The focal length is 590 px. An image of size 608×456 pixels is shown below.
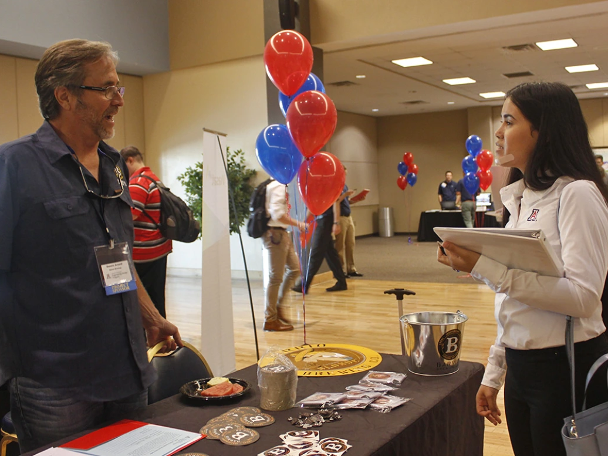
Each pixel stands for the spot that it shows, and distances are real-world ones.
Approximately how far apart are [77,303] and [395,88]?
37.0ft

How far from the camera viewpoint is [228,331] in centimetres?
362

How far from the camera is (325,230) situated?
22.0ft

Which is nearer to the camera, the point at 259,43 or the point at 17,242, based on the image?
the point at 17,242

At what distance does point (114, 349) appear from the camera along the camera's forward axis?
1538 millimetres

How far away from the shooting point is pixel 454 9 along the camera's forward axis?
22.7 ft

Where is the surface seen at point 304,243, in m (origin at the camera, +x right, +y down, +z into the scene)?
(0.01, 0.13, 5.05)

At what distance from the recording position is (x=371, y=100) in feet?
44.0

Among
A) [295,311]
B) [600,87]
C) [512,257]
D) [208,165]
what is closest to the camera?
[512,257]

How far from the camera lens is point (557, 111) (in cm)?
147

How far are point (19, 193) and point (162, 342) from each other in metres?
0.73

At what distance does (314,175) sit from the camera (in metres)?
4.23

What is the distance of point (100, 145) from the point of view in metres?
1.76

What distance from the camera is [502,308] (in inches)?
60.0

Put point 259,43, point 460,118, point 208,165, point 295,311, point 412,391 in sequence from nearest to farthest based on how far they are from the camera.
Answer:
point 412,391
point 208,165
point 295,311
point 259,43
point 460,118

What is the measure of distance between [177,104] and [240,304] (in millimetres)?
3948

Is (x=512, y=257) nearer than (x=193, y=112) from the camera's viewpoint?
Yes

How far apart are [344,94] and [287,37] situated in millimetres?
8116

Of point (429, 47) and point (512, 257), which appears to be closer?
point (512, 257)

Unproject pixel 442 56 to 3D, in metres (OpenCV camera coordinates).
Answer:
(2.15, -2.65, 9.08)

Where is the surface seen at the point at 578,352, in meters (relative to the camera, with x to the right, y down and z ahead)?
(0.66, 0.30, 1.42)

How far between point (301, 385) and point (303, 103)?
2.67m

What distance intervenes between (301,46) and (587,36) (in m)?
5.43
